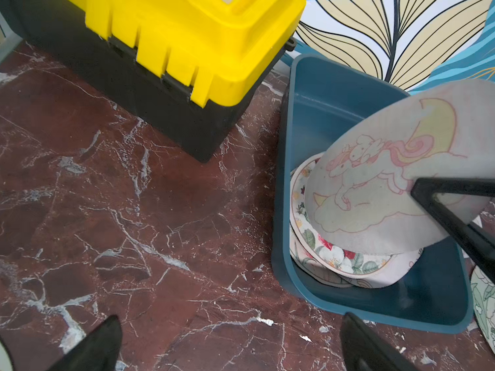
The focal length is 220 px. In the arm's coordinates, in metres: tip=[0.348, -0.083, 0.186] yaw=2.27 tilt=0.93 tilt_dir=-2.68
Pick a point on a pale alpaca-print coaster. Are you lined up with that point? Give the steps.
Pale alpaca-print coaster: pixel (445, 132)
Where the gripper would land, going straight down: (184, 310)
Gap right in the picture ≈ 0.164 m
Gap up in the picture ≈ 0.116 m
Picture right, in the arm's axes = (cos(yaw), sin(yaw)) = (cos(2.27), sin(2.27)) = (-0.644, 0.765)
Picture up, in the arm's axes = (-sin(yaw), cos(yaw)) = (-0.765, -0.644)
Move = gap right × picture right + gap up × picture up = 0.164 × (-0.644, 0.765) + 0.116 × (-0.765, -0.644) = (-0.194, 0.051) m
Target = tip + move = (0.348, -0.083) + (-0.194, 0.051) = (0.154, -0.032) m
Length of the move = √((-0.194)² + 0.051²) = 0.201 m
Lined up (within 0.02 m)? 0.201 ≥ 0.02, so no
